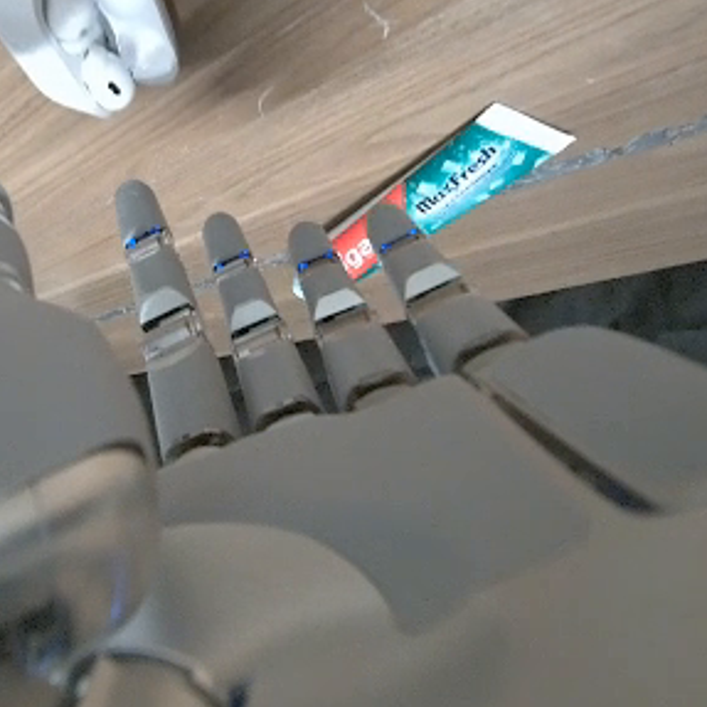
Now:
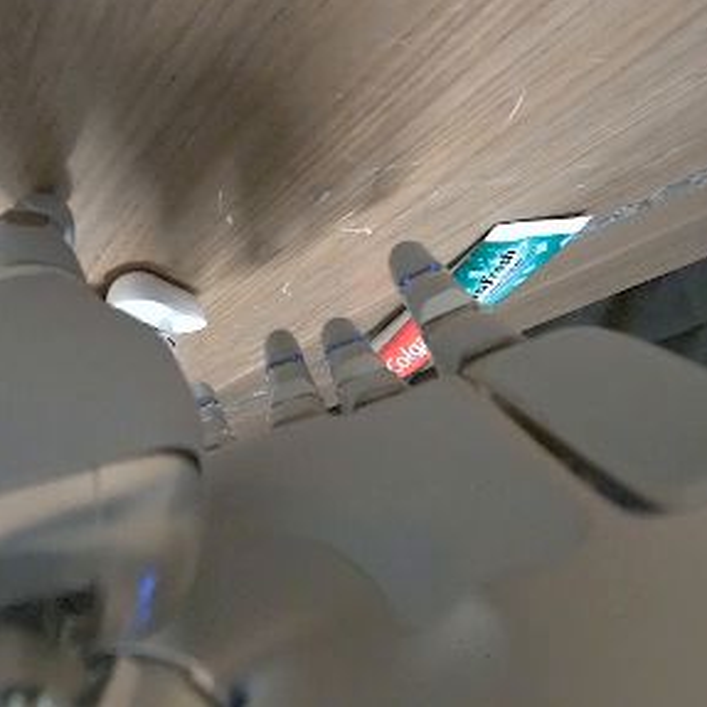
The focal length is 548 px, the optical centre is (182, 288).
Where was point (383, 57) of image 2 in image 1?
out of view
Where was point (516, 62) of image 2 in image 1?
out of view
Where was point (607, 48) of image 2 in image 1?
out of view
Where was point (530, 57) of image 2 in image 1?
out of view
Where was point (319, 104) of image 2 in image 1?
out of view
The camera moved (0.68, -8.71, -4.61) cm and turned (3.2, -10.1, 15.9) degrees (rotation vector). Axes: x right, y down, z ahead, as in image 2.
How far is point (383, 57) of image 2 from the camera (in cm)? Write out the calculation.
Match in image 1: out of view, so can't triangulate
Estimated depth ≈ 13.0 cm
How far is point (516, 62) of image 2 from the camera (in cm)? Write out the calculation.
Match in image 1: out of view, so can't triangulate
Estimated depth ≈ 14.5 cm
